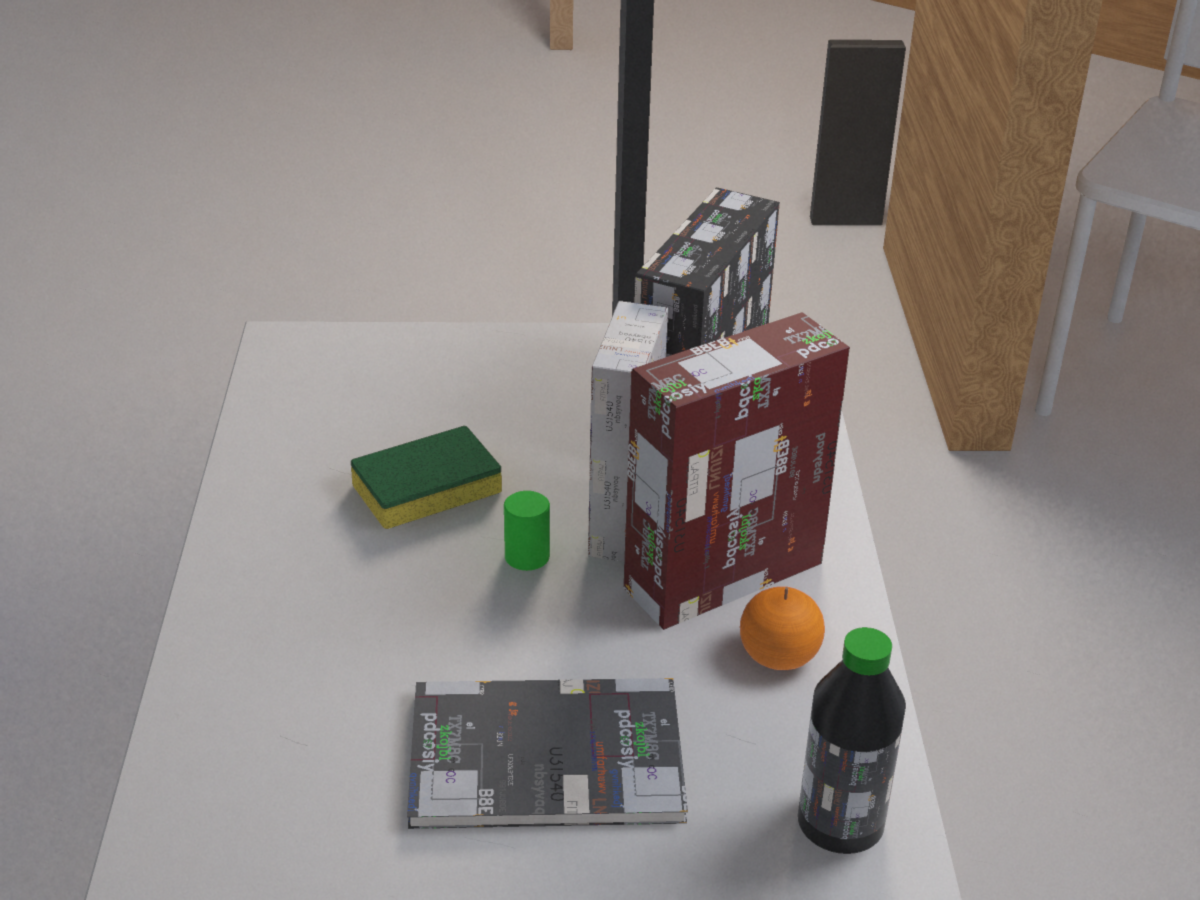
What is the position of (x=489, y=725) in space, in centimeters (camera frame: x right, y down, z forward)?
(-7.8, 19.6, 118.9)

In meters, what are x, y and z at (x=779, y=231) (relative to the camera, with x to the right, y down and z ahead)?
(0.376, -0.457, 3.503)

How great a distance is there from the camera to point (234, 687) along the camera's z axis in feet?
4.043

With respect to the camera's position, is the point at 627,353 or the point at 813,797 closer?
the point at 813,797

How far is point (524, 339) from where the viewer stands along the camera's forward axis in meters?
1.624

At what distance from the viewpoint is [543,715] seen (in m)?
1.198

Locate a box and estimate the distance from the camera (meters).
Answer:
(611,418), 1.276 meters

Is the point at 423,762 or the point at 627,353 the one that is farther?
the point at 627,353

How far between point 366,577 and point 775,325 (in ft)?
1.251

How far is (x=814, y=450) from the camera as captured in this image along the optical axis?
4.188 ft

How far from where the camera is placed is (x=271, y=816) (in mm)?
1134

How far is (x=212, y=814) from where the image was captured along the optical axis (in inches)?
44.65

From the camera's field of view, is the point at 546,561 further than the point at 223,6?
No

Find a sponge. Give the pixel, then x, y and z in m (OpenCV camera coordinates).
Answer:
(426, 476), at (-0.145, 0.022, 1.398)

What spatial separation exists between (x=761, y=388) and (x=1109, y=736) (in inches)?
53.43

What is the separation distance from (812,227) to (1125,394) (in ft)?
2.596

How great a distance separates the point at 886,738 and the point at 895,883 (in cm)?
11.0

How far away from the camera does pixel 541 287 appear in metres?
3.300

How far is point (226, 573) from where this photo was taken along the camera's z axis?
4.383 ft
